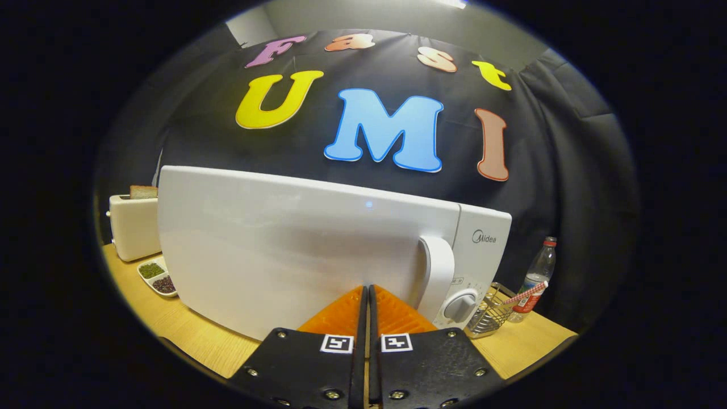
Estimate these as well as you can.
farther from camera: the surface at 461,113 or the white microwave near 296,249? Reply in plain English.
The surface at 461,113 is further.
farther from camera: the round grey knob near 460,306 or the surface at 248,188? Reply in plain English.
The round grey knob near 460,306 is further.
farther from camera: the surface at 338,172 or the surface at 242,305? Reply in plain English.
The surface at 338,172 is further.
